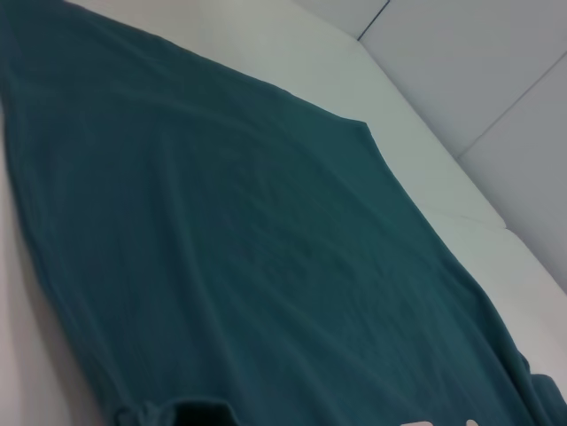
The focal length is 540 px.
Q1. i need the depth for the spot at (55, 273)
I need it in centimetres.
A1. 29.4

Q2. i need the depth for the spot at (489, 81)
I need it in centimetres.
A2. 105.0

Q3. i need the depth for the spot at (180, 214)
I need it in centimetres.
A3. 39.1

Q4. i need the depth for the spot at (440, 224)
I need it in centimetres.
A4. 74.1

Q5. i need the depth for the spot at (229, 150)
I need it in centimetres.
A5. 51.3

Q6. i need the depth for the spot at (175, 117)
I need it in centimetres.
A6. 49.1

